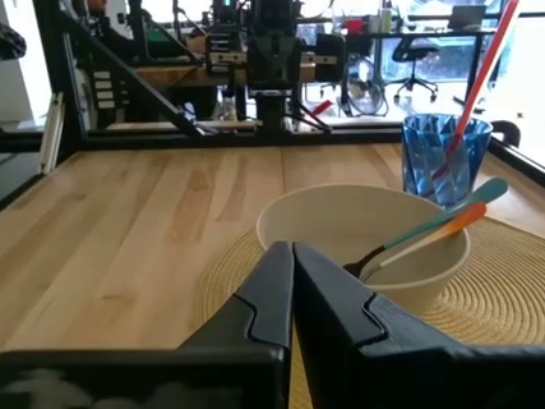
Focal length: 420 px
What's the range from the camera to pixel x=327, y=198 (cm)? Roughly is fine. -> approximately 42 centimetres
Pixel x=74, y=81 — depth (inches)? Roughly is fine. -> approximately 27 inches
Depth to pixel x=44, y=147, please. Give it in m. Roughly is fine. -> approximately 0.66 metres
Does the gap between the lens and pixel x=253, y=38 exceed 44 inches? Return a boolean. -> false
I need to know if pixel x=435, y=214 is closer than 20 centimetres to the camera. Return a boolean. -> false
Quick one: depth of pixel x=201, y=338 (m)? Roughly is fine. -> approximately 0.06 metres
